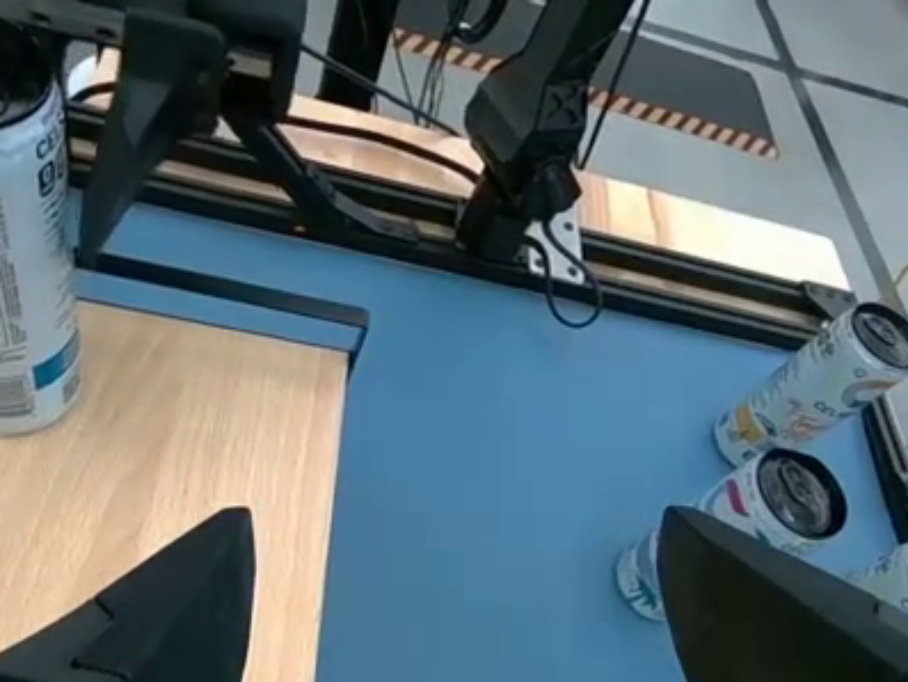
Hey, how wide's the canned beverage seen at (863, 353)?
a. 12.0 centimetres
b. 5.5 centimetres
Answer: b.
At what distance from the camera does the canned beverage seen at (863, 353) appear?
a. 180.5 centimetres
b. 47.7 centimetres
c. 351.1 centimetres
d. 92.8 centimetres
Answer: b.
